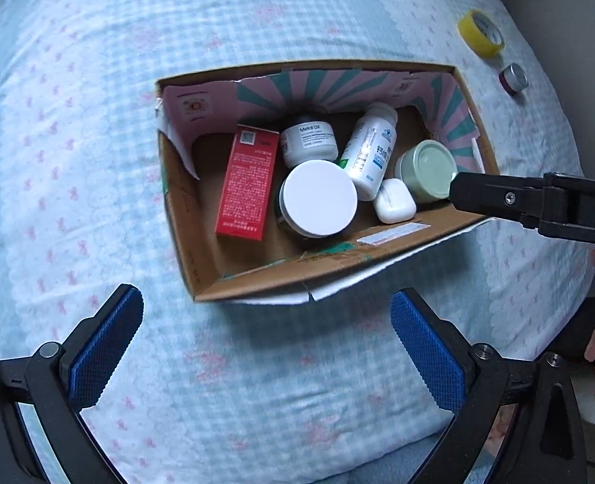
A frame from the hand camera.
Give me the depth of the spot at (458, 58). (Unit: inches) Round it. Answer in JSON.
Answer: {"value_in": 14}
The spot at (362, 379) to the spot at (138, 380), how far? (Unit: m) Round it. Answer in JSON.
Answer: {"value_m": 0.24}
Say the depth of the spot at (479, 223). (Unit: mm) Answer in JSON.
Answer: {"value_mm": 241}
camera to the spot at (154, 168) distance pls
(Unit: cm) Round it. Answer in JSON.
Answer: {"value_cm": 27}
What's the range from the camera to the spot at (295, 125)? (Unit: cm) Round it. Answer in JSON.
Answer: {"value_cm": 25}
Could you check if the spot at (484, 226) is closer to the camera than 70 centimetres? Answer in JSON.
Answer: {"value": true}
